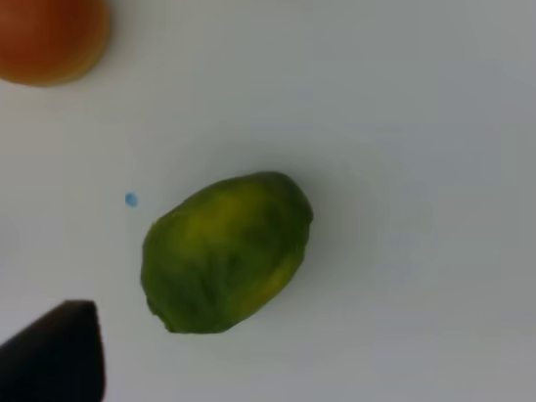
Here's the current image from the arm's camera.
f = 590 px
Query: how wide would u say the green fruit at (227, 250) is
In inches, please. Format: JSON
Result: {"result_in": 2.4}
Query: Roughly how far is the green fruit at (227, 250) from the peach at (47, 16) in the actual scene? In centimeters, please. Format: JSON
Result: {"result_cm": 14.0}
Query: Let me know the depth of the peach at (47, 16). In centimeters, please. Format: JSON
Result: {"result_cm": 27.7}
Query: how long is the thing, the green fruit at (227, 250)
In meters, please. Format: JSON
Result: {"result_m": 0.088}
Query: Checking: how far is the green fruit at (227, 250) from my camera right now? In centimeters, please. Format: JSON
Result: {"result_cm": 25.2}
